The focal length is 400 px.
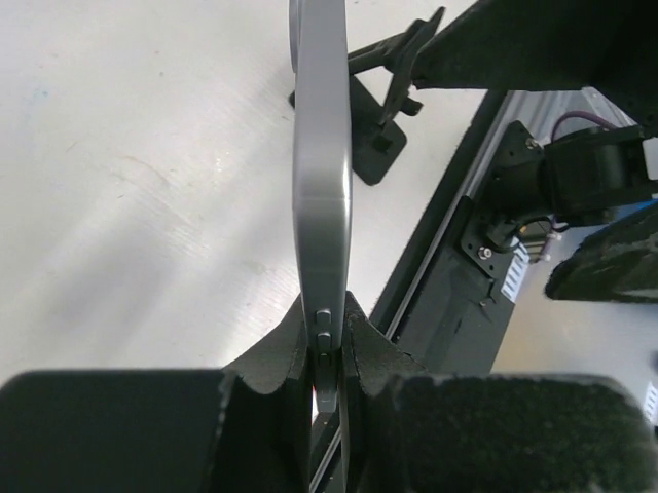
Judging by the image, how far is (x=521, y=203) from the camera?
0.429m

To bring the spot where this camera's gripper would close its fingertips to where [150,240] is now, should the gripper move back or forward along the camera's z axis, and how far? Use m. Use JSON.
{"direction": "forward", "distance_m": 0.139}

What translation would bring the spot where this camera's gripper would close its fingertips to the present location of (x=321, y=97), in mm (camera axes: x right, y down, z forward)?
(0, -43, -83)

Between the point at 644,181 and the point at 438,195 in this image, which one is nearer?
the point at 644,181

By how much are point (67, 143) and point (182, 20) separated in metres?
0.131

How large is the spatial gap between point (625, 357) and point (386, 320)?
1.473ft

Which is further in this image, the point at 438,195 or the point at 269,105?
the point at 438,195

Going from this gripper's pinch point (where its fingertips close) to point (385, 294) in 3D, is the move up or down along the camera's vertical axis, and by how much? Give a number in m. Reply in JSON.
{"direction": "down", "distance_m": 0.023}

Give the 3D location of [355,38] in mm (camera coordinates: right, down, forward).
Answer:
(24, -211, 394)

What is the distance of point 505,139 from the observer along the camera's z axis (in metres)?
0.485

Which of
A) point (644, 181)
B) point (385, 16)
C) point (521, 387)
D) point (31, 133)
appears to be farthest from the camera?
point (385, 16)

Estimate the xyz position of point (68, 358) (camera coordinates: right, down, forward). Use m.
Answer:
(-0.170, 0.069, 0.258)

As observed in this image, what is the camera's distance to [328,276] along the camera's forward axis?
7.0 centimetres

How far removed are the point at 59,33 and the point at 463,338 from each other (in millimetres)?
434

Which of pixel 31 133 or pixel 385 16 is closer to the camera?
pixel 31 133

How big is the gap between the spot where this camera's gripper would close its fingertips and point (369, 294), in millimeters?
236

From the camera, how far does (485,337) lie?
44.7 cm

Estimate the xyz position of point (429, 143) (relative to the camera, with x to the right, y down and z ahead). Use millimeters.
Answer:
(106, -118, 435)

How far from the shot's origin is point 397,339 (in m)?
0.392

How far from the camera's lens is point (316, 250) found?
64 millimetres

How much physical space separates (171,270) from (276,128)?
147 millimetres

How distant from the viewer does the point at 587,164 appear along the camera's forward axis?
0.355 metres

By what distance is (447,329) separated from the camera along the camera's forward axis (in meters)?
0.423

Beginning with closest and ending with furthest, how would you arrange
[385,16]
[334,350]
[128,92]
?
[334,350]
[128,92]
[385,16]

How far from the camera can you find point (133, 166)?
28.6cm

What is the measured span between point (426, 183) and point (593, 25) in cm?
28.9

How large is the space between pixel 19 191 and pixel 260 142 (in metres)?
0.170
